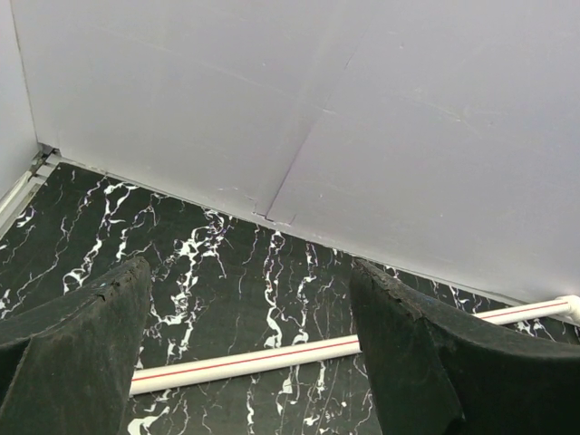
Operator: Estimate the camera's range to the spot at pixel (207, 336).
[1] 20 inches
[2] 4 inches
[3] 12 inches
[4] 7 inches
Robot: 1
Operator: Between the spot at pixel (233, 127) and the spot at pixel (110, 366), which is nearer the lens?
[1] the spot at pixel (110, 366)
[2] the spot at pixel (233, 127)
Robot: 1
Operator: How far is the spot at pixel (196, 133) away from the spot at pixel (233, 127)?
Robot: 2 inches
